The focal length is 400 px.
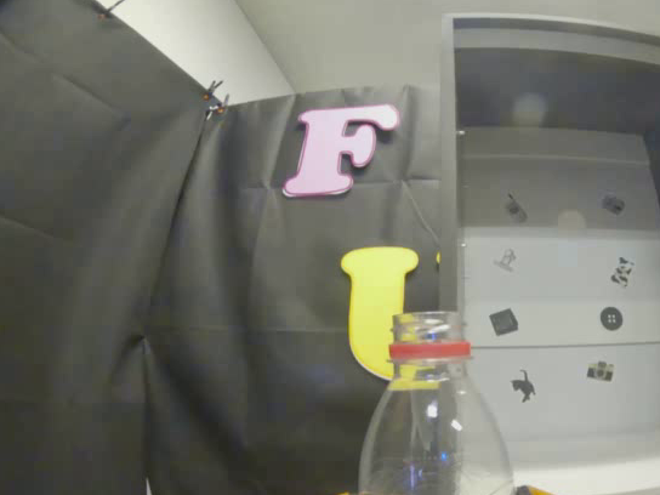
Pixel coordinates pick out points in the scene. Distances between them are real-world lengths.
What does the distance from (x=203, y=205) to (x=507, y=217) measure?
79.6cm

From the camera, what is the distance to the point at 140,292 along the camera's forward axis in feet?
3.036

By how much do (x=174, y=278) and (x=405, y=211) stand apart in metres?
0.621

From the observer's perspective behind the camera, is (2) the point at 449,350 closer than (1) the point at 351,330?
Yes

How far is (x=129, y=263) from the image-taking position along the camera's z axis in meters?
0.917

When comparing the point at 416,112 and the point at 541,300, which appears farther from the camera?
the point at 416,112

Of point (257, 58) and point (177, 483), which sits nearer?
point (177, 483)

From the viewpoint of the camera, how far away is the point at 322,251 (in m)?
0.899

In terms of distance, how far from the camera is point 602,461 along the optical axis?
309 mm

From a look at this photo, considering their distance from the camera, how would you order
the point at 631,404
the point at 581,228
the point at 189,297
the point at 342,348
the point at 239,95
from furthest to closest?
the point at 239,95 → the point at 189,297 → the point at 342,348 → the point at 581,228 → the point at 631,404

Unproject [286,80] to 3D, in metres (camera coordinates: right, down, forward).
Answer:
(-0.388, -1.362, 2.581)

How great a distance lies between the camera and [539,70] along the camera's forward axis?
475mm

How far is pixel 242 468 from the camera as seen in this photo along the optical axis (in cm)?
76.8

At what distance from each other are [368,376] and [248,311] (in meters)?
0.331

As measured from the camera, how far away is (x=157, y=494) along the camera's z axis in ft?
2.520

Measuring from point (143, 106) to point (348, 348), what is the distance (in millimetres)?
991

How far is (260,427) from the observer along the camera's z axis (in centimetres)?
78.3

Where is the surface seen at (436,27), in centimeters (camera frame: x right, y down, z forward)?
(50.0, -152.4, 192.3)

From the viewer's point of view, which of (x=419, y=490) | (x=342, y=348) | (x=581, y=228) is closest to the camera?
(x=419, y=490)

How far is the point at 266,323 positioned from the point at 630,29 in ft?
3.137

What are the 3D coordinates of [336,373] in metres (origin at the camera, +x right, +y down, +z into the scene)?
(0.005, 0.294, 0.772)

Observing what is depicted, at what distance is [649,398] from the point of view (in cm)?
41.1

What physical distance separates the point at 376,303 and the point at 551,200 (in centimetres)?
42.3
